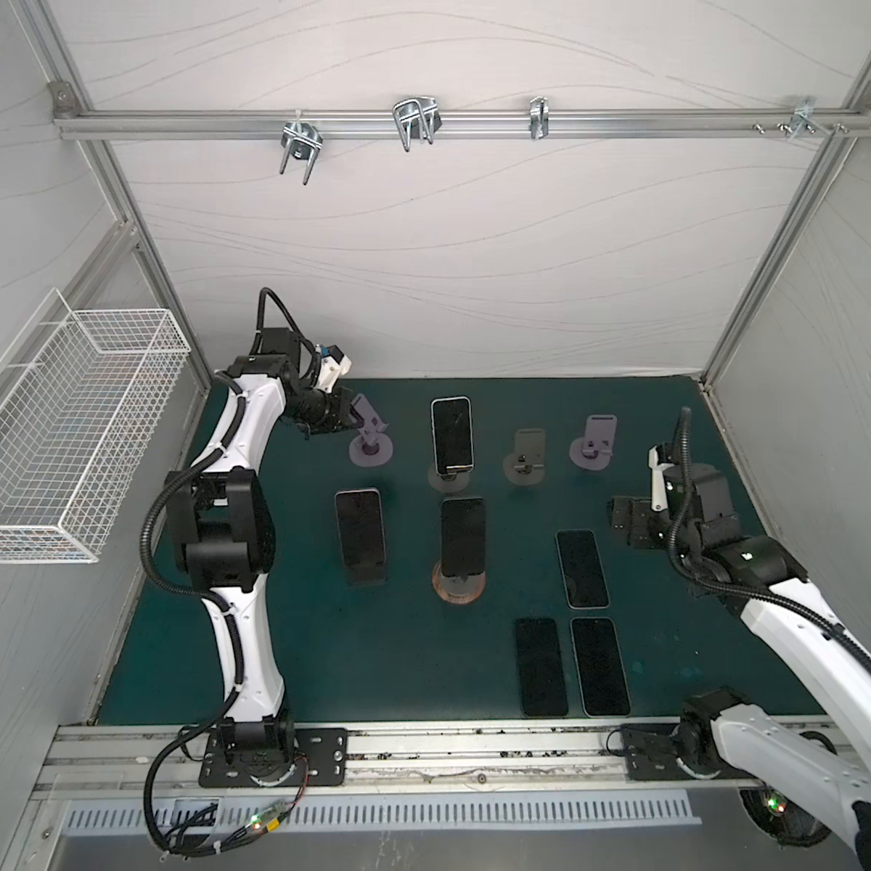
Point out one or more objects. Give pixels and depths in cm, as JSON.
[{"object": "phone from grey stand", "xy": [597, 651], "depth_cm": 84.2}, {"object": "pink phone on black stand", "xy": [358, 515], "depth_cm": 84.4}, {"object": "white round phone stand", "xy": [452, 480], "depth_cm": 106.5}, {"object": "metal u-bolt on crossbar", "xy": [415, 118], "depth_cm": 79.4}, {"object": "white wire basket", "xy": [40, 462], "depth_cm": 69.7}, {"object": "aluminium crossbar rail", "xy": [70, 123], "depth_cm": 79.1}]
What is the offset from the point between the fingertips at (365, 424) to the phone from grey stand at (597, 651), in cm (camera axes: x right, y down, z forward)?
38.4, 36.1, -10.9
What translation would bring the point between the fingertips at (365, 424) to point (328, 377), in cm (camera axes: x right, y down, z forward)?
-5.3, -7.8, -6.1
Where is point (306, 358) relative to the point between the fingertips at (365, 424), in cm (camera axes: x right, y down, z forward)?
-8.4, -10.6, -8.5
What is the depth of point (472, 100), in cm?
82.0
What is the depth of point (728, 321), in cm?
117.6
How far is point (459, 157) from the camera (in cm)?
88.6
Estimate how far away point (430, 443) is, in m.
0.991
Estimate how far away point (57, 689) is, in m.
0.772
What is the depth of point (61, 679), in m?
0.781
